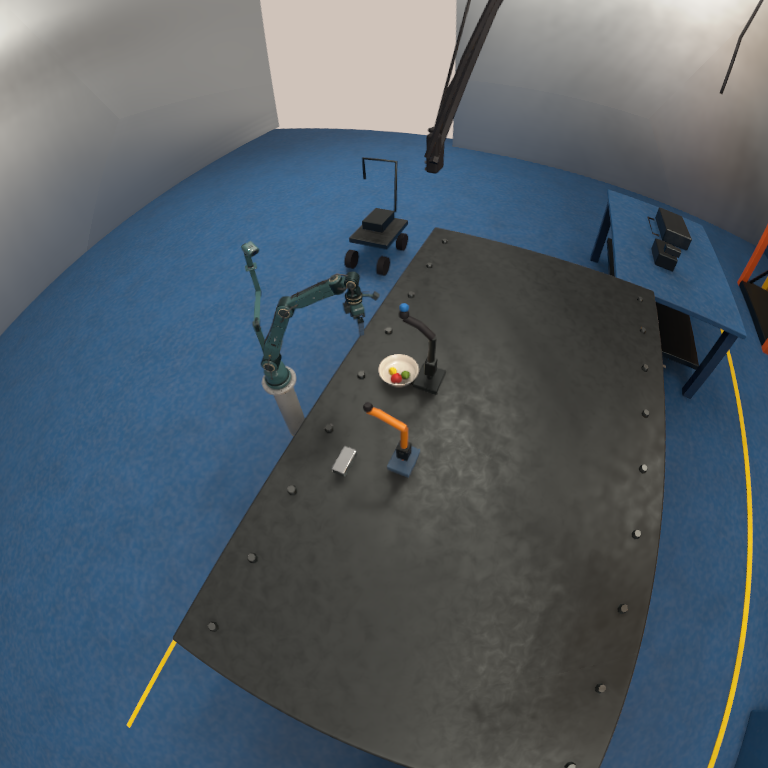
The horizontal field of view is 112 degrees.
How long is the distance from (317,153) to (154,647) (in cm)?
760.8

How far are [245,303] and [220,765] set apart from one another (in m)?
3.881

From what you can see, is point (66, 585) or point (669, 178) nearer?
point (66, 585)

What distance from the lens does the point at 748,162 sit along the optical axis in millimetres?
3792

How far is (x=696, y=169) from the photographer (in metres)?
4.496

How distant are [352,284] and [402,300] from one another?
91.4 cm

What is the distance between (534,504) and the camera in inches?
58.12

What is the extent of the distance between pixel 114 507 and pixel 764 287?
8.297 metres

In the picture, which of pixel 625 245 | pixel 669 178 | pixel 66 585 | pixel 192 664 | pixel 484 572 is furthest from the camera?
pixel 669 178

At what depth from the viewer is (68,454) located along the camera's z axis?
269.0 centimetres

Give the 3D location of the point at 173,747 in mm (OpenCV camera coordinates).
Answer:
(-1283, 2216, 1396)

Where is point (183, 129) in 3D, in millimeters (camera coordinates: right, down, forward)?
(-3875, -4919, 5767)

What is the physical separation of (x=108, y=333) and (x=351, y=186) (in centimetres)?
391.7

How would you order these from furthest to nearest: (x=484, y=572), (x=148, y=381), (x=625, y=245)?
(x=148, y=381), (x=625, y=245), (x=484, y=572)

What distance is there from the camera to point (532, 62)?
457.5 centimetres

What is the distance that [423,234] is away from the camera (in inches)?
171.83

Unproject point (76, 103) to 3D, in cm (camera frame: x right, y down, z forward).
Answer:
(-474.0, -432.4, 358.1)

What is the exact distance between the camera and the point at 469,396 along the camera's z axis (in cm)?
182.2

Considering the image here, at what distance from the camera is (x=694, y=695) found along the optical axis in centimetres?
137.7

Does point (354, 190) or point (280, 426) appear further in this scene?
point (354, 190)

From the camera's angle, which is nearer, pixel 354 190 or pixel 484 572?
pixel 484 572

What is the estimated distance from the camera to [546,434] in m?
1.673

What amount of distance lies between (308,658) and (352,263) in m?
3.538
